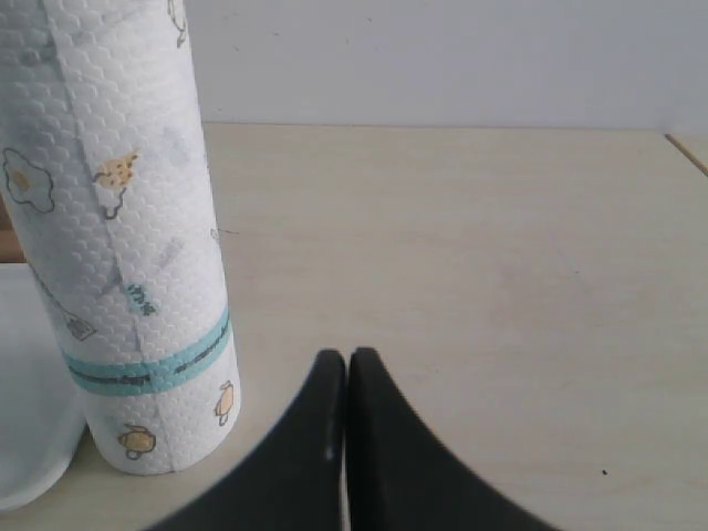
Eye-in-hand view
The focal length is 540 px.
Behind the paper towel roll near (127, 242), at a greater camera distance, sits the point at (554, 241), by two hundred fifty-nine millimetres.
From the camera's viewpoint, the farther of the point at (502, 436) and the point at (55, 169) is the point at (502, 436).
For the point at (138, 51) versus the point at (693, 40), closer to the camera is the point at (138, 51).
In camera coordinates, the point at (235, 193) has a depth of five hundred thirty-four millimetres.
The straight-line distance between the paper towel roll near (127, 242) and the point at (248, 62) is four hundred sixty-two millimetres.
